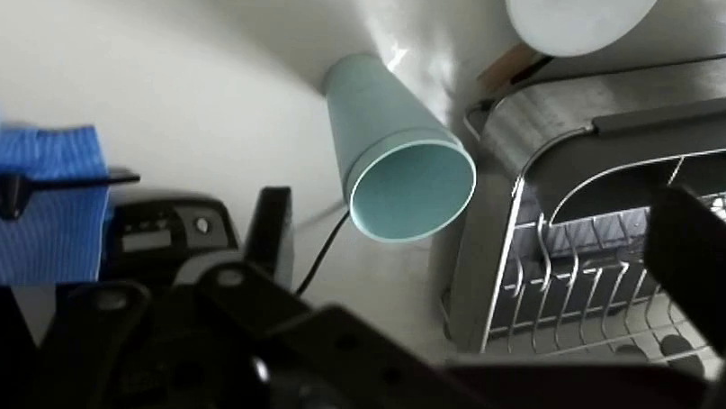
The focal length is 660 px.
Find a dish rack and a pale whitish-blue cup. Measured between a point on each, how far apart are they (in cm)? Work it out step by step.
Dish rack: pixel (591, 140), depth ≈ 46.6 cm
Pale whitish-blue cup: pixel (407, 173), depth ≈ 47.2 cm
Difference in the image plane ≈ 13.1 cm
Depth difference = 47.2 − 46.6 = 0.6 cm
Total distance = √(difference in the image plane² + depth difference²) = √(13.1² + 0.6²) = 13.1 cm
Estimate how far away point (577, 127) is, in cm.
47.1
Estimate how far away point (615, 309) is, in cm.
76.9
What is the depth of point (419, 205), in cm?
46.2
